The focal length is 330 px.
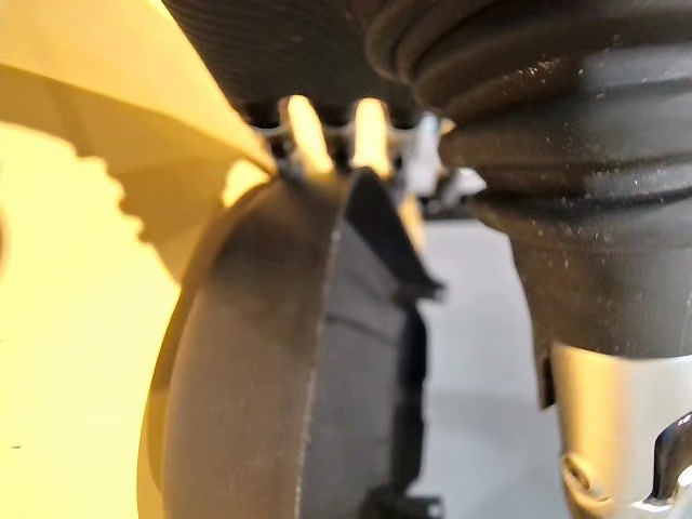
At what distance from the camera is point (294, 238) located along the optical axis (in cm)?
9.9

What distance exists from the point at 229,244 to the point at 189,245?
0.012m

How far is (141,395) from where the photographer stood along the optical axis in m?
0.092

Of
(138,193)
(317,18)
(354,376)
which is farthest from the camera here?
(354,376)

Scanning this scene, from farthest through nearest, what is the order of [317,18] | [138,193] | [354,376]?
[354,376] → [138,193] → [317,18]

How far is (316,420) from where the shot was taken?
180mm

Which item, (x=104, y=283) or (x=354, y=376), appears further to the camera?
(x=354, y=376)

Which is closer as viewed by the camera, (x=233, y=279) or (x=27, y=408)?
(x=27, y=408)

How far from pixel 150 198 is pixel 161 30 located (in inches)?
1.80

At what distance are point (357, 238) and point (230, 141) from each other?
8.4 cm

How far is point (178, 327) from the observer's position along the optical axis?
100mm

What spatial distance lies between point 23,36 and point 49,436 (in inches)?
3.43

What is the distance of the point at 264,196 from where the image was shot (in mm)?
111

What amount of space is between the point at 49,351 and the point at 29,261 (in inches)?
0.83

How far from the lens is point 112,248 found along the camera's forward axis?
83 mm

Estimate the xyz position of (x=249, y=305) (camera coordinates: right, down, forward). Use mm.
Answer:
(-32, 10, 94)

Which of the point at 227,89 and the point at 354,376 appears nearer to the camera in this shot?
the point at 227,89

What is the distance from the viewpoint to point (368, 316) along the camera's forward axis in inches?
8.54

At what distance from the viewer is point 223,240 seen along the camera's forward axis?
10.6 cm

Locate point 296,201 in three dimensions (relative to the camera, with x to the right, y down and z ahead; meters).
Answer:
(-0.020, -0.022, 0.105)

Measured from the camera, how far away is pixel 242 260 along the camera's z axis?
0.100 m

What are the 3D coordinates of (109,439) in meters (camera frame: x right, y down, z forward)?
(-0.066, 0.045, 0.085)

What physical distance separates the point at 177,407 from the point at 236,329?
0.027 meters
